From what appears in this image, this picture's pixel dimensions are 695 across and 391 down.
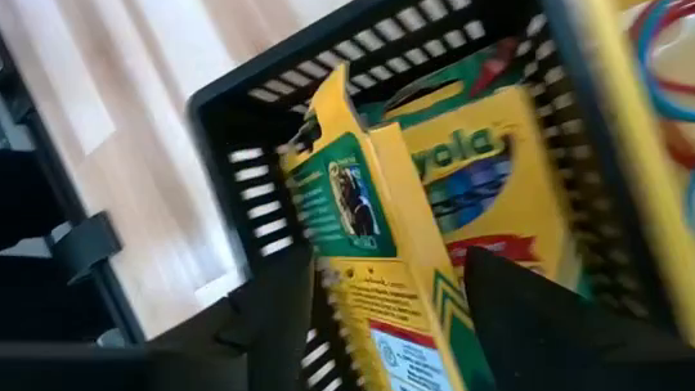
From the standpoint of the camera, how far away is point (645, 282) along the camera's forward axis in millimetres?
92

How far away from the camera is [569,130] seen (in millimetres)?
103

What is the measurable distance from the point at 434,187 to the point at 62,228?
0.814 feet

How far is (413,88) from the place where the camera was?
14.7 cm

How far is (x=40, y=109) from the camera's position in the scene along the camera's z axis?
0.25 meters

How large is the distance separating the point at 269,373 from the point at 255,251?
73 mm

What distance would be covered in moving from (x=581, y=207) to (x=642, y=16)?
0.204ft

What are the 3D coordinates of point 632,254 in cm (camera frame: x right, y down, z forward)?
(6.4, 1.3, 9.3)

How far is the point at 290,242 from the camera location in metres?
0.15

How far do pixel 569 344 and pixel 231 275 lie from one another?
17.5 centimetres

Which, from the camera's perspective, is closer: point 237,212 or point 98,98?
point 237,212

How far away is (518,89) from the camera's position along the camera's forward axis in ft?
0.36

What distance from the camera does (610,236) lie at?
10.1 cm

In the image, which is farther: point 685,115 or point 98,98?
point 98,98

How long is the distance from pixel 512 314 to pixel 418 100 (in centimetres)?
8.3

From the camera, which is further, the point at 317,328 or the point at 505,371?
the point at 317,328

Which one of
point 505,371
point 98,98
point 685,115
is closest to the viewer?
point 505,371

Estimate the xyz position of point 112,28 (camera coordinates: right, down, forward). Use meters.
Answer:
(-0.124, -0.088, 0.219)

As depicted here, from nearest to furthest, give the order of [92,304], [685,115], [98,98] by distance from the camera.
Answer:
[685,115]
[98,98]
[92,304]

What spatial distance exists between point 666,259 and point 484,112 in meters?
0.05

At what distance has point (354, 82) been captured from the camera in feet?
0.47

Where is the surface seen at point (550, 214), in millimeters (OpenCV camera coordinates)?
(55, 5, 113)

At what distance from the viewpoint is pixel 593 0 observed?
0.276 feet
